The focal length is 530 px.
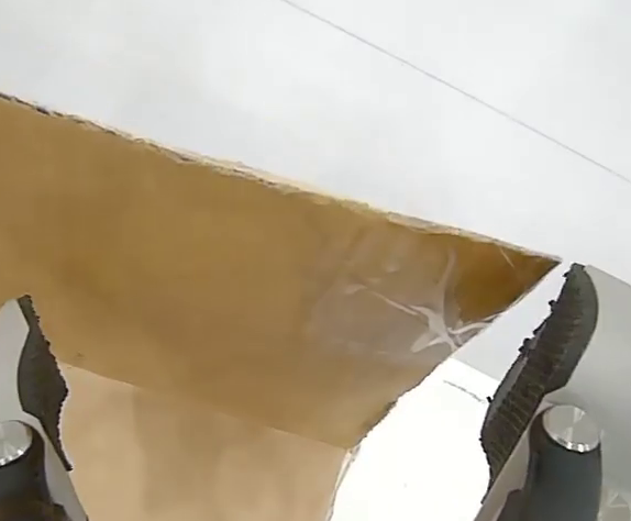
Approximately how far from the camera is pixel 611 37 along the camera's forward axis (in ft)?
4.072

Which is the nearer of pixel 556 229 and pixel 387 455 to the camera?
pixel 387 455

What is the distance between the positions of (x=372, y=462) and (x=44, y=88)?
3.013 ft

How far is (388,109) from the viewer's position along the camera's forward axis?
1079 mm

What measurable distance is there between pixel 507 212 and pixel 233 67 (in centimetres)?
62.7

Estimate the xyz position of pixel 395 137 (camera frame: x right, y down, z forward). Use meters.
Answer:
(0.142, -0.241, 1.072)

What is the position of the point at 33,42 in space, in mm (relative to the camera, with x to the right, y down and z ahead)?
(-538, -403, 959)

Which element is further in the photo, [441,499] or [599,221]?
[599,221]

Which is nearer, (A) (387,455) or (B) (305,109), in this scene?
(A) (387,455)

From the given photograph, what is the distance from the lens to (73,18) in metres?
0.979

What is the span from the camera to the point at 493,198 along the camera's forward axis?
1.098 m

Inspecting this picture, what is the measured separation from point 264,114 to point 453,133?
0.395m

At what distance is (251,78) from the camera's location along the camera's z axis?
1028 millimetres

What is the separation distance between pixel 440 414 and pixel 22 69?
0.969 meters

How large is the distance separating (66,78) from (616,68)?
1201mm

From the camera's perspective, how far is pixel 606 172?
117.2 cm

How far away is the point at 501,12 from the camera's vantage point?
118.5 centimetres

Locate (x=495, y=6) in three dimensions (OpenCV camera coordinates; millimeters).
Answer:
(389, -569, 1184)

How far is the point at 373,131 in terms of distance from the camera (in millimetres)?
1063

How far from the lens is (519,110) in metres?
1.152

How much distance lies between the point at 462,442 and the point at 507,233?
2.575ft
